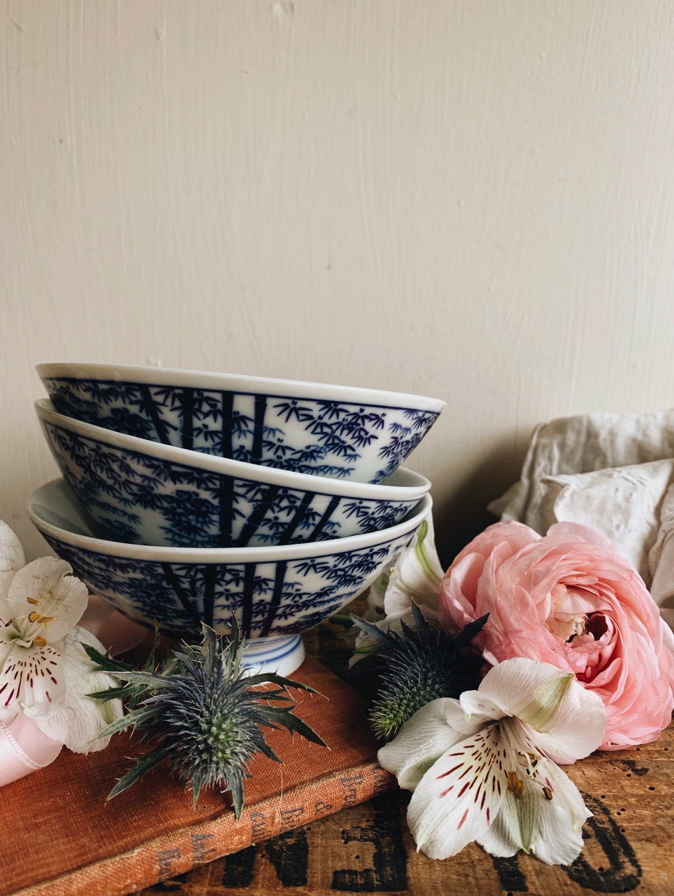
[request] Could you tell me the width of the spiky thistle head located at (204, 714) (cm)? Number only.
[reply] 6.1
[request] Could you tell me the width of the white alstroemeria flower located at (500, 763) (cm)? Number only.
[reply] 6.0
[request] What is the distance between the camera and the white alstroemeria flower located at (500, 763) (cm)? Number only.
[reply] 20.5
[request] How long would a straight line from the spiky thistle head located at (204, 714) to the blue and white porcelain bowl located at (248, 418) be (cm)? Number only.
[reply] 7.9
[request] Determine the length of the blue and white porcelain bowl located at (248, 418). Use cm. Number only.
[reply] 10.7
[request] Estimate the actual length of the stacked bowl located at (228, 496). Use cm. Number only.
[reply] 11.0
